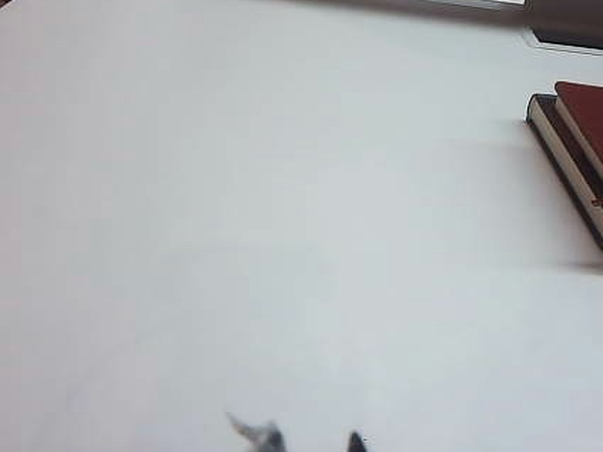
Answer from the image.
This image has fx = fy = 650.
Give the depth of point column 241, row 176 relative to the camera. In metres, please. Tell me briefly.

Seen from the camera, point column 241, row 176 lies at a depth of 0.408 m.

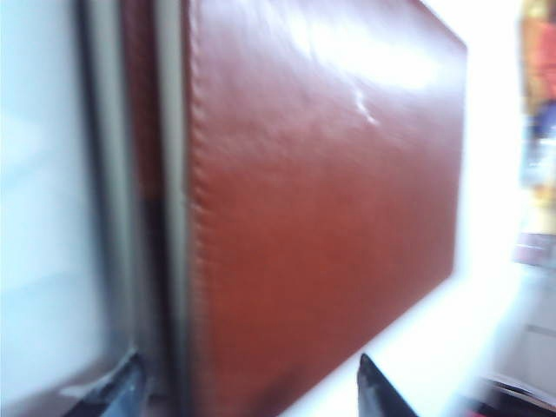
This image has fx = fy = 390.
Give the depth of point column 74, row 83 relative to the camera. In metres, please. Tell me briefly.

Seen from the camera, point column 74, row 83 lies at a depth of 0.100 m.

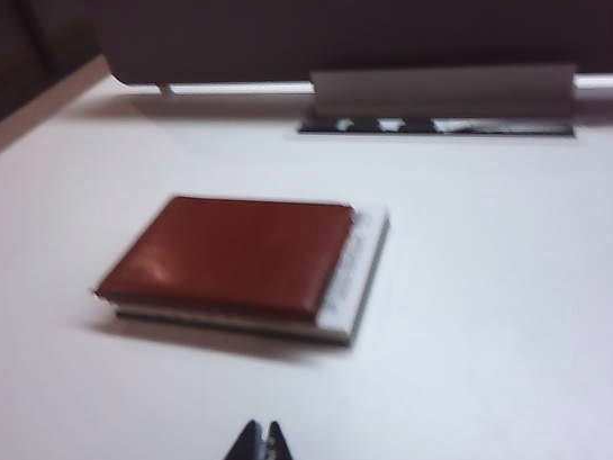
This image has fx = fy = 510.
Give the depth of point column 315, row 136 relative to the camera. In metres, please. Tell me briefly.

Seen from the camera, point column 315, row 136 lies at a depth of 0.737 m.

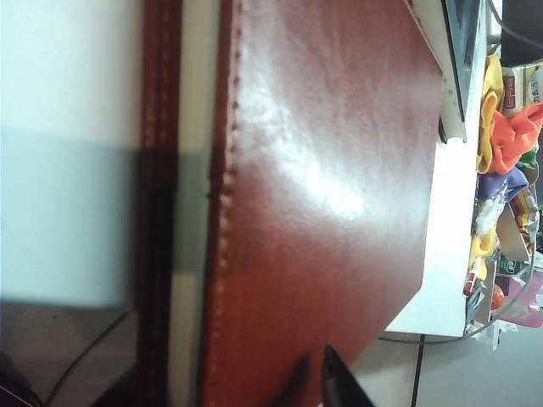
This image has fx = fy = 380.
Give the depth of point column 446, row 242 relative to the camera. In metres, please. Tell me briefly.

Seen from the camera, point column 446, row 242 lies at a depth of 0.529 m.

